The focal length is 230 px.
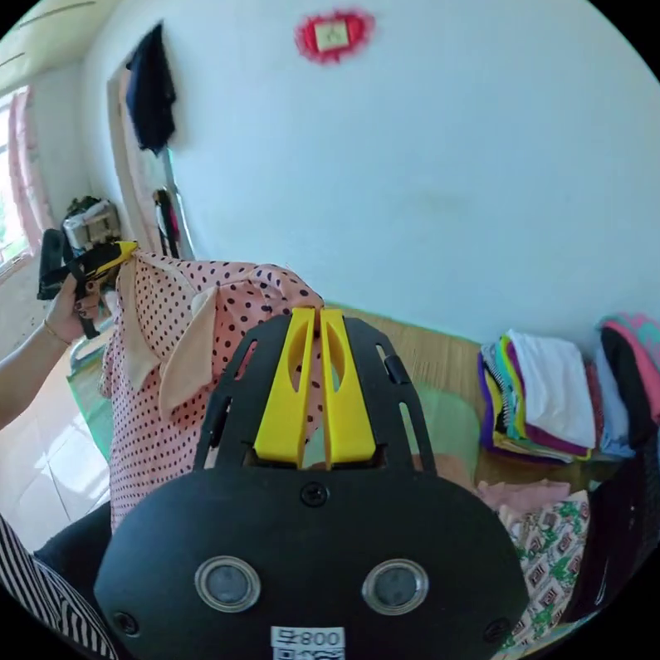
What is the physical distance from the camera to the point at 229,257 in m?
1.444

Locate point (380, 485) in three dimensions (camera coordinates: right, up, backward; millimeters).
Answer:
(13, -38, -50)

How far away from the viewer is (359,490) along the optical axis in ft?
0.160

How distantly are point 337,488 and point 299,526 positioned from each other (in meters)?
0.013

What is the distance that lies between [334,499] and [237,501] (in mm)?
23

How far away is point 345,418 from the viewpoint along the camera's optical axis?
2.77 inches

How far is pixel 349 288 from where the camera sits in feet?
3.994

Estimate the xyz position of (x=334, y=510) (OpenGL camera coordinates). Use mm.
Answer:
(2, -41, -45)

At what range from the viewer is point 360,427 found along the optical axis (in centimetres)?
6.8

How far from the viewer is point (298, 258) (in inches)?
48.14

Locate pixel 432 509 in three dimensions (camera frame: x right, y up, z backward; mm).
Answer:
(25, -44, -45)

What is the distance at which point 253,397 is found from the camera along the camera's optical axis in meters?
0.074

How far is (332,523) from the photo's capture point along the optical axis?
0.042 metres

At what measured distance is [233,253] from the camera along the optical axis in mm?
1409
